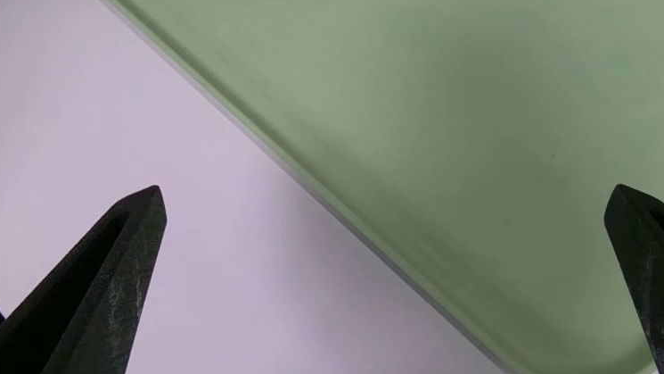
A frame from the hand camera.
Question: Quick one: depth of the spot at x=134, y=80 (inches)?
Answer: 11.2 inches

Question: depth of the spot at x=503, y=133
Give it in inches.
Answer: 9.2 inches

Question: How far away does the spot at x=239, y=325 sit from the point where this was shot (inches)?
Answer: 9.4 inches

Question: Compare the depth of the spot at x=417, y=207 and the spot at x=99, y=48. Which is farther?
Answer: the spot at x=99, y=48

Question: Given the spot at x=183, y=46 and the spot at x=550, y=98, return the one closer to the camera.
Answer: the spot at x=550, y=98

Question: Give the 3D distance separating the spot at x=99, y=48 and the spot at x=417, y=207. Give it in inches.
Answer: 7.1 inches

